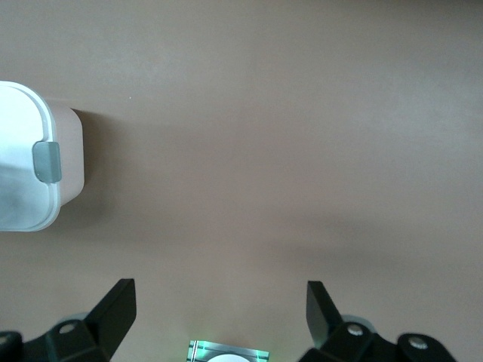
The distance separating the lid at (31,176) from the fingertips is 0.44 m.
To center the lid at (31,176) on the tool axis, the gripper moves 0.32 m to the left and 0.03 m up.
